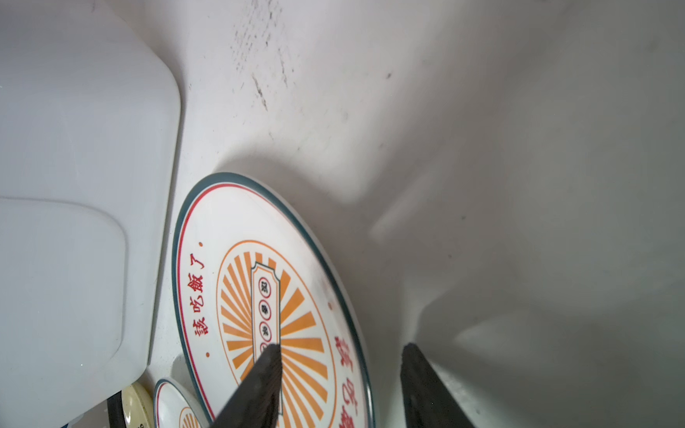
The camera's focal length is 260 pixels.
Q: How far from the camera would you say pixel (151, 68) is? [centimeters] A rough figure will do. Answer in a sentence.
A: Relative to the camera, pixel (151, 68) sits at a depth of 17 centimeters.
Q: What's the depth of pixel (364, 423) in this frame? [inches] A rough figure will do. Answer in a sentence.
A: The range from the camera to pixel (364, 423) is 4 inches.
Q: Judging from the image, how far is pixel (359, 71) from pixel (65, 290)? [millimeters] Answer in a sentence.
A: The distance of pixel (359, 71) from pixel (65, 290) is about 251 millimeters.
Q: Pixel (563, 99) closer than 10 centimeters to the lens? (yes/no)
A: yes
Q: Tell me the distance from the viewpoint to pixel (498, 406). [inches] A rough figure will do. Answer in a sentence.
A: The distance from the camera to pixel (498, 406) is 3 inches.
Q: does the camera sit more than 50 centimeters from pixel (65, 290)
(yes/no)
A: no
